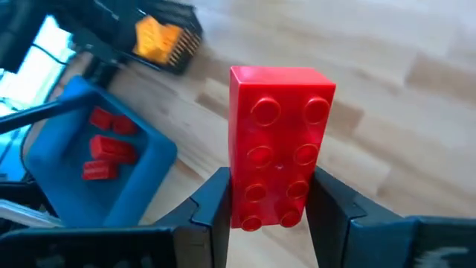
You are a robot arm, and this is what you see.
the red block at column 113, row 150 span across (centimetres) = 3.4
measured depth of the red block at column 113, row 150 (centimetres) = 37.2
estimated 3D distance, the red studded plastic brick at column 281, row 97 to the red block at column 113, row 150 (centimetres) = 36.8
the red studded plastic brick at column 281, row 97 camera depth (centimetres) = 7.4
